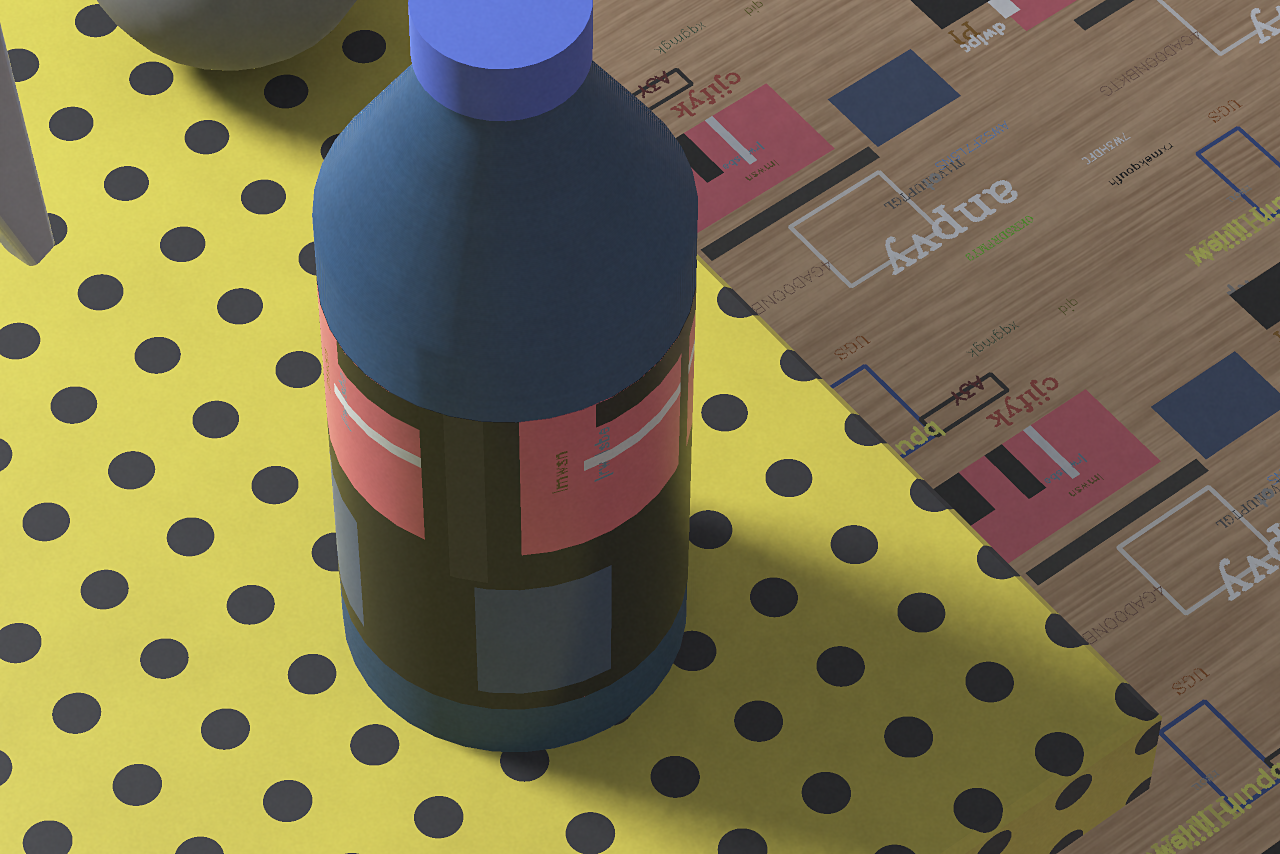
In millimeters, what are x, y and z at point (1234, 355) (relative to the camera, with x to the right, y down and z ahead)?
(242, -29, 1913)

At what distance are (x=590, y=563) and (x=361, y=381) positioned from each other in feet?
0.195

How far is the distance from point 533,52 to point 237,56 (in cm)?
21.1

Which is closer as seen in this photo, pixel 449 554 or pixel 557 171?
pixel 557 171

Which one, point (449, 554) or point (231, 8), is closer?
point (449, 554)

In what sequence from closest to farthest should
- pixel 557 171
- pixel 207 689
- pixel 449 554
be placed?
1. pixel 557 171
2. pixel 449 554
3. pixel 207 689

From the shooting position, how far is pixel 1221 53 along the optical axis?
6.588 ft

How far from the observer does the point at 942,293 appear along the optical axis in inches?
75.99

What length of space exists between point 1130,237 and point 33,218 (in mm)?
1359

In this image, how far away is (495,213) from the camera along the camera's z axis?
0.777 m

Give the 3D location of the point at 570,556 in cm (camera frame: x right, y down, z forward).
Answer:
(-1.2, 2.3, 83.8)

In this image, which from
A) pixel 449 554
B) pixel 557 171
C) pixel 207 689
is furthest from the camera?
pixel 207 689

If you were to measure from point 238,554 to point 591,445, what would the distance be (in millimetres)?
123

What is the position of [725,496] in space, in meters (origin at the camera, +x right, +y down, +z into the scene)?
(0.017, 0.014, 0.922)

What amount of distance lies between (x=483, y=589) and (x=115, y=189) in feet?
0.545

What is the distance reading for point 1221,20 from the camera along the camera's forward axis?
2019 millimetres

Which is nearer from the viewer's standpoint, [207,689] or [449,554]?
[449,554]

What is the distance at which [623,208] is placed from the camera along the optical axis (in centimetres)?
78.7

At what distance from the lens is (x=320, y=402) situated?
93.5 cm

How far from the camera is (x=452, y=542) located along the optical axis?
0.833 m

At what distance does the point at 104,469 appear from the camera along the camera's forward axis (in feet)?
3.035

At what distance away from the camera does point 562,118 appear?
775 millimetres

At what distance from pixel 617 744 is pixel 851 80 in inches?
44.57
